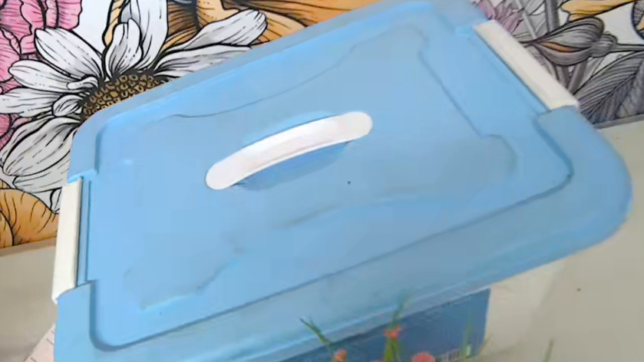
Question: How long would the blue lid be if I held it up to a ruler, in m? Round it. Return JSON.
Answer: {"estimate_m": 0.32}

